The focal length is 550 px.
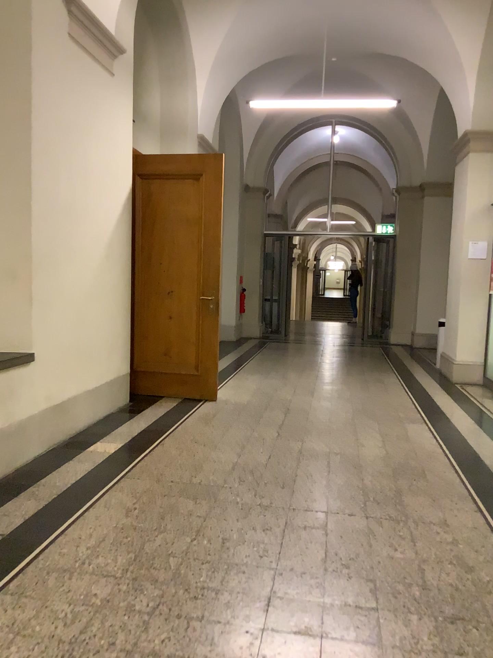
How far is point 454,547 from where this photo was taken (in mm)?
2500

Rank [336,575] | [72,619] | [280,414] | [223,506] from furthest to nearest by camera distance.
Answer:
[280,414] > [223,506] > [336,575] > [72,619]

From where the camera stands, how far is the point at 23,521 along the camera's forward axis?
2.59m

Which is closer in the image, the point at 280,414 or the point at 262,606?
the point at 262,606

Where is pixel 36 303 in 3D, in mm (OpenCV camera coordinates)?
(-1339, -118, 3482)

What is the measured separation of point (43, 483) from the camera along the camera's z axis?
10.1 feet

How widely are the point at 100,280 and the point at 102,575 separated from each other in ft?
8.87

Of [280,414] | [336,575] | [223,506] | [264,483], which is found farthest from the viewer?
[280,414]

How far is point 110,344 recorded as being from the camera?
4695 mm

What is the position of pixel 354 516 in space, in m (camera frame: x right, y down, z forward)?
(0.55, 0.99, 2.78)

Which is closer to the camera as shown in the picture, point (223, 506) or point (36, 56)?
point (223, 506)

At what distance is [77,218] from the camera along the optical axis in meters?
3.96

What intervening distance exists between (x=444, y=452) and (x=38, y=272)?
2998 mm

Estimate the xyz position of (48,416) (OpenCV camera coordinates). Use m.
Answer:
(-1.32, 0.63, 3.65)

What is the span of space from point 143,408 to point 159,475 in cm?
156

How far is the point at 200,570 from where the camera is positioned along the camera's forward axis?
2223 mm

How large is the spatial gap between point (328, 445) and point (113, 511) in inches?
69.1

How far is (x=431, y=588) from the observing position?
216 centimetres

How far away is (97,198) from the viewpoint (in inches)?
169

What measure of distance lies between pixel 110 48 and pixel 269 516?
3.75 meters

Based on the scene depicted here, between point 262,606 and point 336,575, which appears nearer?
point 262,606

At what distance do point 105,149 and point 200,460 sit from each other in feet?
8.54

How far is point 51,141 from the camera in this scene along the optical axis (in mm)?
3551
